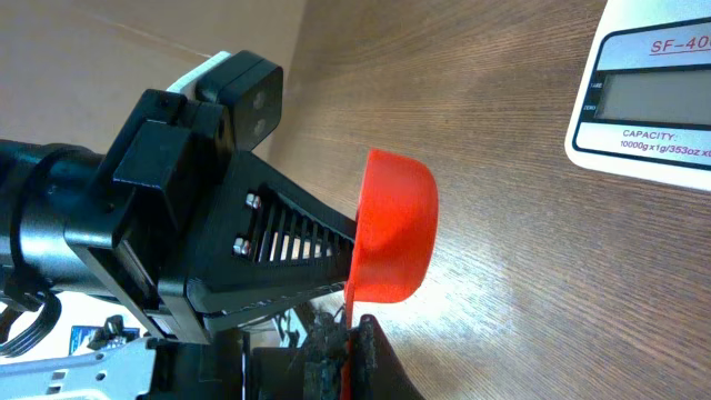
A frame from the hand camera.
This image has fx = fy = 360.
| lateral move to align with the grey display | right by 13 centimeters |
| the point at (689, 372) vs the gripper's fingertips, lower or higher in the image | lower |
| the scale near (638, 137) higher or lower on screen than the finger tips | higher |
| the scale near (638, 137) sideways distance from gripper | right by 12 centimeters |
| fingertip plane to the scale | 8 centimeters |
